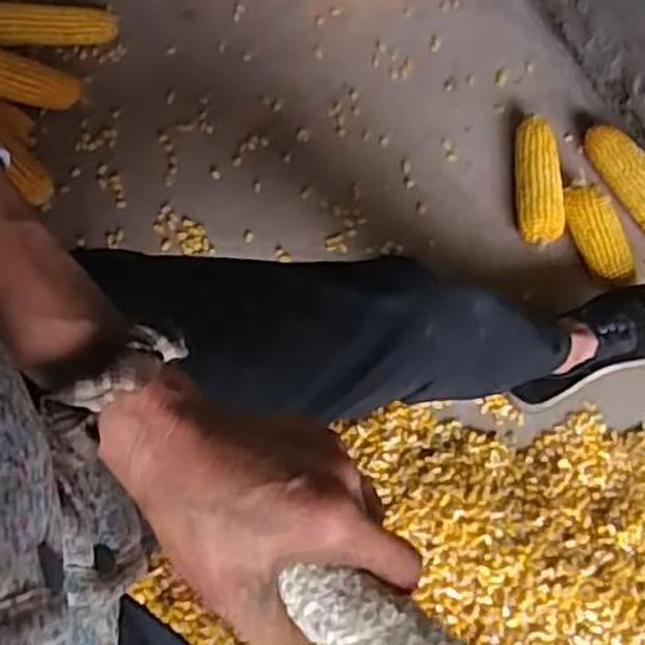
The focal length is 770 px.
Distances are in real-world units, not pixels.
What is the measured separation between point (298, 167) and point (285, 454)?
731 mm

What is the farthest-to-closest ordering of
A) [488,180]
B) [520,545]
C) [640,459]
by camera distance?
[488,180], [640,459], [520,545]

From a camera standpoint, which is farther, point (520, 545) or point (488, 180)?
point (488, 180)

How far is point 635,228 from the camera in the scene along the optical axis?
1.012m

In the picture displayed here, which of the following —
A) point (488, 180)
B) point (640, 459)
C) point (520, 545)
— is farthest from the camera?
point (488, 180)

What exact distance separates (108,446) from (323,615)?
0.348 feet

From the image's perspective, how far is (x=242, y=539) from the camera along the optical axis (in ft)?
0.974

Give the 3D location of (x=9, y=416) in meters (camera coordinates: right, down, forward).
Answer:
(-0.090, 0.026, 0.217)

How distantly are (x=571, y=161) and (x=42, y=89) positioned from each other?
690 mm

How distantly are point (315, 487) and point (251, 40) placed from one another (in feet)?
2.892

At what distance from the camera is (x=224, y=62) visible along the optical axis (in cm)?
103.5

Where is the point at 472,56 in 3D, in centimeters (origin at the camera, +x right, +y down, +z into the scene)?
(21.3, -38.8, 108.5)

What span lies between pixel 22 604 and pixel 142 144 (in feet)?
2.795

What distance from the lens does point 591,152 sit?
3.289 ft

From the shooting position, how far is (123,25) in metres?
1.016

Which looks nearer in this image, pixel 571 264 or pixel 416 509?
pixel 416 509

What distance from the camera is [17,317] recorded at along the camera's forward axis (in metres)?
0.284

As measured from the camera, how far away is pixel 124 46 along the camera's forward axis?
992 millimetres

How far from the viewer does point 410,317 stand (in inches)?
21.20

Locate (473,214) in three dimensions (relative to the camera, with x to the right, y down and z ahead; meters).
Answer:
(0.193, -0.145, 0.999)

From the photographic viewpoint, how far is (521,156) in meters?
0.989

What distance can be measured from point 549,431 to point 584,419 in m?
0.047
